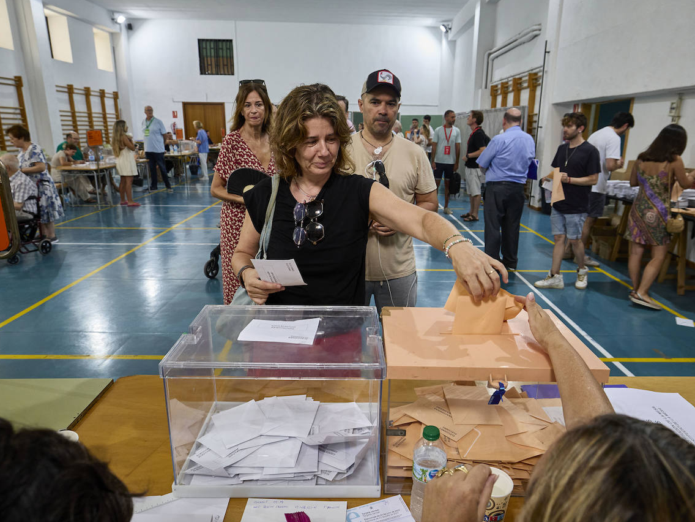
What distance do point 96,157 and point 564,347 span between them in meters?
10.1

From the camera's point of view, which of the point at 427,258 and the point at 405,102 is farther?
the point at 405,102

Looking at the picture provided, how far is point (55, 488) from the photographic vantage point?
19.7 inches

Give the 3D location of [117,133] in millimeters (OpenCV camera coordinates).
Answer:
(-4634, -2584, 9117)

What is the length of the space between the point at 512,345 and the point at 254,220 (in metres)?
1.08

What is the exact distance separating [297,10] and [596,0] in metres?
10.8

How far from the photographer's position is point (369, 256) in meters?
2.32

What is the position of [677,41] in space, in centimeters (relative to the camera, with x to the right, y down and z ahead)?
(388, -257, 505)

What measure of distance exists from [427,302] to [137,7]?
15.8 meters

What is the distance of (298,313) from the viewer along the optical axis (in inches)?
56.6

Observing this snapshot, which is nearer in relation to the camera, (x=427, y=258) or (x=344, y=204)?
(x=344, y=204)

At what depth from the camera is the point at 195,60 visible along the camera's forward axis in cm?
1708

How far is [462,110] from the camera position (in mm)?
14891

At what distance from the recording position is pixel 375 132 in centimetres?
241

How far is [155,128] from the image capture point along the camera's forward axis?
10953mm

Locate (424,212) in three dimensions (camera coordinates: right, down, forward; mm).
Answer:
(271, -167, 1535)

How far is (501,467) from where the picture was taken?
3.79ft

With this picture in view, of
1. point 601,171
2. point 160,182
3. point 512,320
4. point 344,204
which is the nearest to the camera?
point 512,320

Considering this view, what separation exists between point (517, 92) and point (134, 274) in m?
9.43

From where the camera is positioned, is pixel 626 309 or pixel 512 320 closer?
pixel 512 320

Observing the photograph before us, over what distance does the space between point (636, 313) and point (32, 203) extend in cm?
739

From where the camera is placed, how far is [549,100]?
8.69 meters

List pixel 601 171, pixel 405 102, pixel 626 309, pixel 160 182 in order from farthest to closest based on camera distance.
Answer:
pixel 405 102 > pixel 160 182 > pixel 601 171 > pixel 626 309
